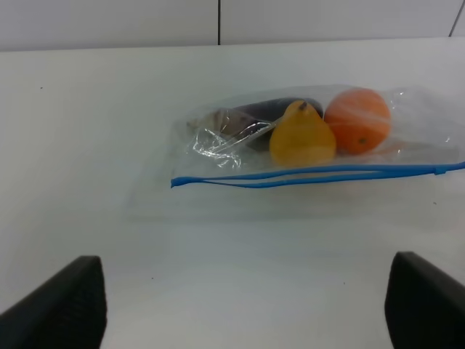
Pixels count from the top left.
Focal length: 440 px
<question>Give the horizontal offset in the image from the fingertips to the bag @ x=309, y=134. A rough figure will do. Tell me briefly.</question>
<answer>8 cm right or so.</answer>
<question>Sideways move to line up with the blue strip, please. A rough figure will do. Tell me briefly.</question>
<answer>Roughly 17 cm right.</answer>
<question>Estimate depth: the bag. A rough figure will do. Tell me briefly.</question>
<answer>48 cm or so.</answer>
<question>Tell me how far into the scene the blue strip sits, measured from the camera. A rough figure will do. Tell me briefly.</question>
<answer>52 cm from the camera.</answer>
